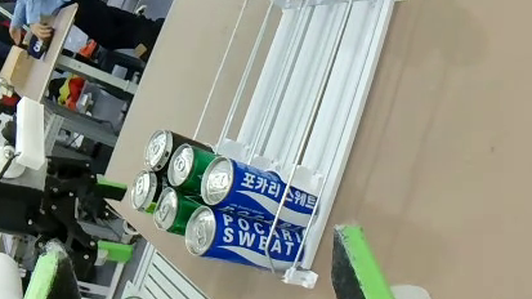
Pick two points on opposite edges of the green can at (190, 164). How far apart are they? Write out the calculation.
Real span ≈ 5.3 cm
Endpoints: (179, 191), (197, 148)
Span in pixels = √((197 - 179)² + (191 - 148)²) = 47 px
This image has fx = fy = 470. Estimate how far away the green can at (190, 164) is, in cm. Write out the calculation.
Distance from the camera = focal length · real span / span in pixels = 470 · 5.3 / 47 = 53.0 cm
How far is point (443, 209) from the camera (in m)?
0.415
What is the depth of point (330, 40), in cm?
61.5
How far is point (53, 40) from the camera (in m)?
2.344
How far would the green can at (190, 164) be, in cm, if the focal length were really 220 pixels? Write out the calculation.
Distance from the camera = focal length · real span / span in pixels = 220 · 5.3 / 47 = 24.8 cm
